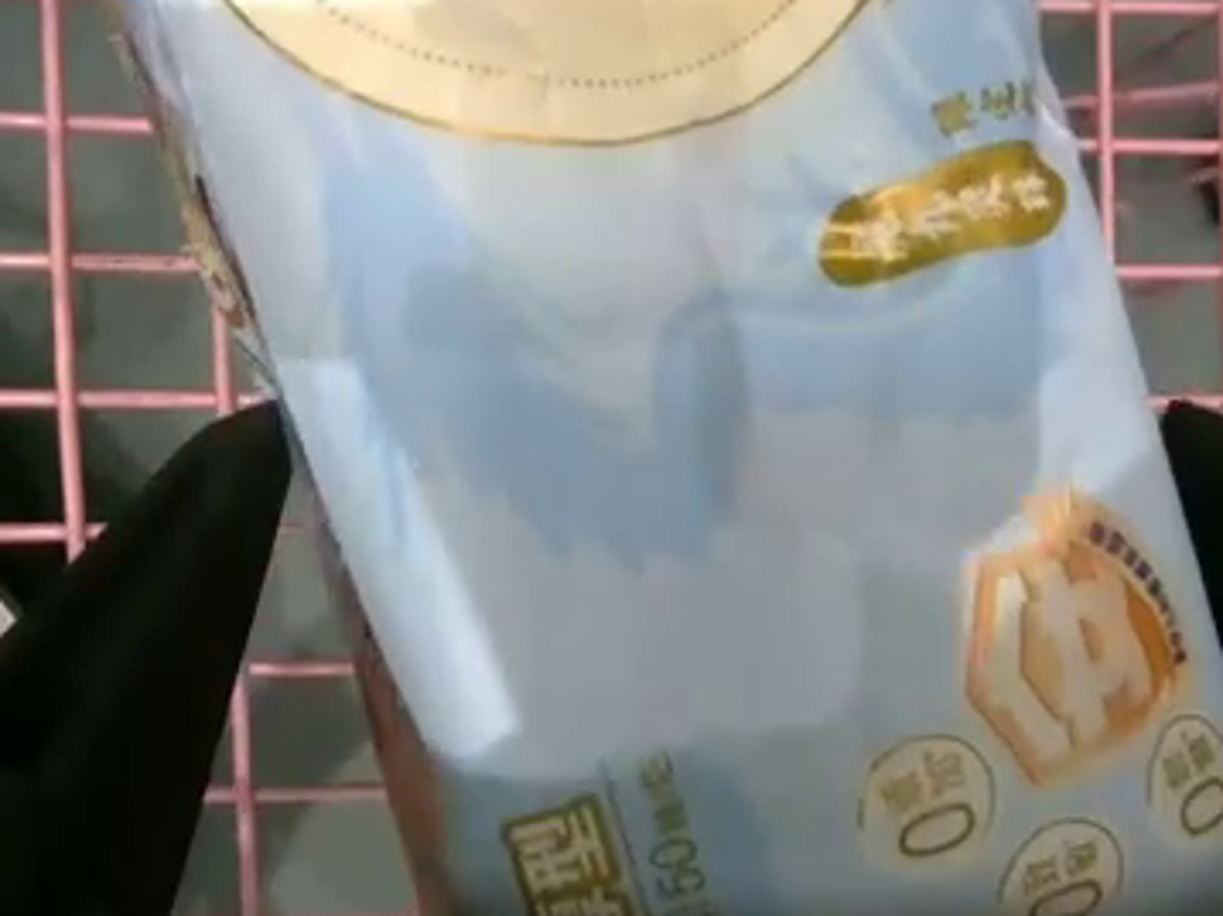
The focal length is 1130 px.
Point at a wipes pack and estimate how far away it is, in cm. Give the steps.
Location: (620, 138)
Endpoints: (341, 543), (1126, 332)
Apparent size = sqrt((1126 - 341)^2 + (543 - 332)^2) = 813 px
Real size: about 6.8 cm
Distance from the camera = focal length * real size / apparent size = 1130 * 6.8 / 813 = 9.5 cm
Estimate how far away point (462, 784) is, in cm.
8.8
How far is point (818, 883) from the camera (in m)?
0.089
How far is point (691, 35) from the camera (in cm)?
9.5
